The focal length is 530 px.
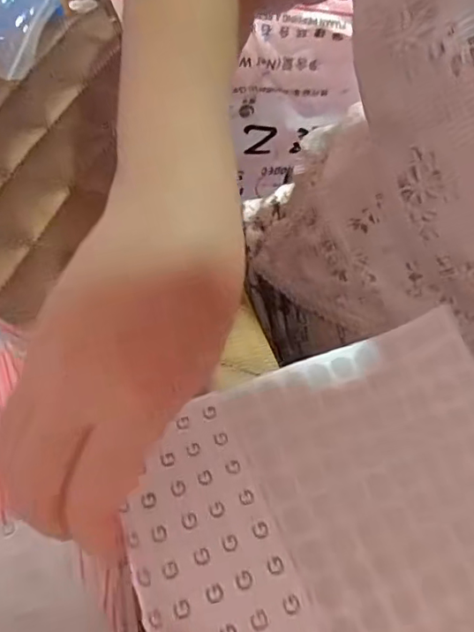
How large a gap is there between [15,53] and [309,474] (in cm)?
29.1

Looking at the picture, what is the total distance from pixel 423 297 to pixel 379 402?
0.083 meters

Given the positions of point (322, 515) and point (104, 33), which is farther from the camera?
point (104, 33)

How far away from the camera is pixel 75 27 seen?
0.338 metres

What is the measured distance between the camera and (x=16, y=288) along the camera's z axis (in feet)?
0.936

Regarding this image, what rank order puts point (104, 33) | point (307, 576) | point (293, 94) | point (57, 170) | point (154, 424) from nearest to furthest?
point (154, 424), point (307, 576), point (57, 170), point (104, 33), point (293, 94)

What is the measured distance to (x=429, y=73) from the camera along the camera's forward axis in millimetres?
183

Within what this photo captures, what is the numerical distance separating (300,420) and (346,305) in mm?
127

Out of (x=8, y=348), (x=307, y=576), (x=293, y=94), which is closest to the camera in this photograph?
(x=307, y=576)

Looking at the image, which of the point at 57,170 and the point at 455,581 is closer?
the point at 455,581

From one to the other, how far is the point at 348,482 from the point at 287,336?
7.07 inches

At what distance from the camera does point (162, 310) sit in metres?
0.157

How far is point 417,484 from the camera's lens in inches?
8.73

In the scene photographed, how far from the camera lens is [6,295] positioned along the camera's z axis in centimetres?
28.3

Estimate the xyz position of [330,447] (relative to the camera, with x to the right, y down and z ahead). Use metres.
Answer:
(0.036, 0.050, 0.222)

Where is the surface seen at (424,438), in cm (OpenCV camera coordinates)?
(7.4, 4.7, 23.1)

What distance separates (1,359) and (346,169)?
0.765 feet

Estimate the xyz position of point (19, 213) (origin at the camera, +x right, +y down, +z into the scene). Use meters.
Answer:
(-0.129, -0.062, 0.295)

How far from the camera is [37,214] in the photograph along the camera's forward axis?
0.972ft

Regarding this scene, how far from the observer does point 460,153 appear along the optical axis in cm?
19.8

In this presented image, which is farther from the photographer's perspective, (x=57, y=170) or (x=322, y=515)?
(x=57, y=170)

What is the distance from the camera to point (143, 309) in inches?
6.07

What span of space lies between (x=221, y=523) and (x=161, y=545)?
2.3cm
